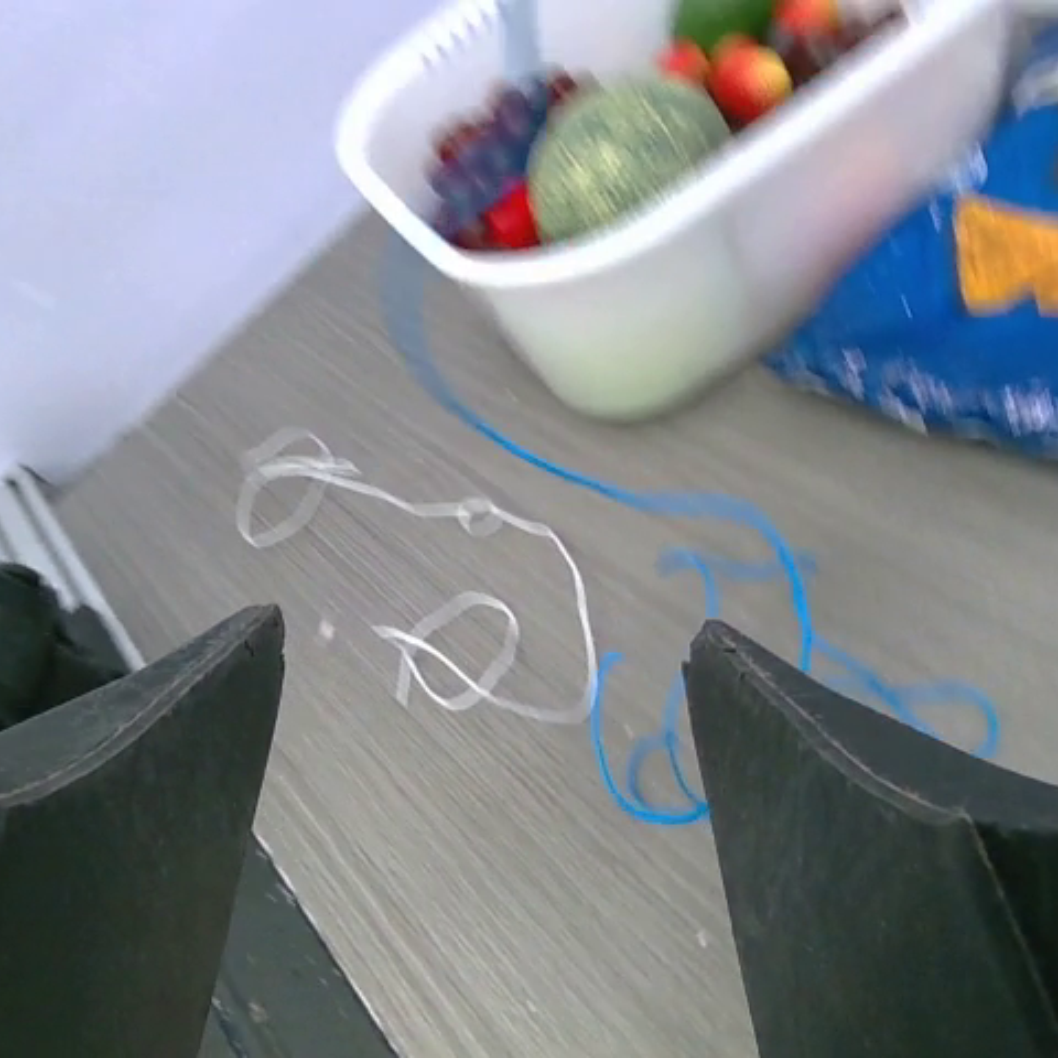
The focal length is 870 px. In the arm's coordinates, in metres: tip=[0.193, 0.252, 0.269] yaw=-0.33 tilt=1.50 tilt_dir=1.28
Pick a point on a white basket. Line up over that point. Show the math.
White basket: at (642, 309)
Where the gripper would land: (750, 919)
Gap right in the picture ≈ 0.006 m (as if seen from straight overhead; perspective puts the point's pixel left of the landing spot)
Gap up in the picture ≈ 0.253 m
Picture right, in the arm's axes = (cos(yaw), sin(yaw)) = (cos(-0.33), sin(-0.33)) = (0.946, -0.324)
Picture up, in the arm's axes = (-sin(yaw), cos(yaw)) = (0.324, 0.946)
Move = gap right × picture right + gap up × picture up = 0.006 × (0.946, -0.324) + 0.253 × (0.324, 0.946) = (0.088, 0.237) m
Goal = tip + move = (0.193, 0.252) + (0.088, 0.237) = (0.281, 0.489) m
Distance to move = √(0.088² + 0.237²) = 0.253 m
Lined up already (within 0.02 m)? 0.253 ≥ 0.02, so no
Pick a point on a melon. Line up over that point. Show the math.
Melon: at (622, 144)
Where the gripper would land: (750, 919)
Gap right in the picture ≈ 0.012 m (as if seen from straight overhead; perspective puts the point's pixel left of the landing spot)
Gap up in the picture ≈ 0.354 m
Picture right, in the arm's axes = (cos(yaw), sin(yaw)) = (cos(-0.33), sin(-0.33)) = (0.946, -0.324)
Picture up, in the arm's axes = (-sin(yaw), cos(yaw)) = (0.324, 0.946)
Move = gap right × picture right + gap up × picture up = 0.012 × (0.946, -0.324) + 0.354 × (0.324, 0.946) = (0.126, 0.331) m
Goal = tip + move = (0.193, 0.252) + (0.126, 0.331) = (0.319, 0.583) m
Distance to move = √(0.126² + 0.331²) = 0.354 m
Lined up already (within 0.02 m)? 0.354 ≥ 0.02, so no
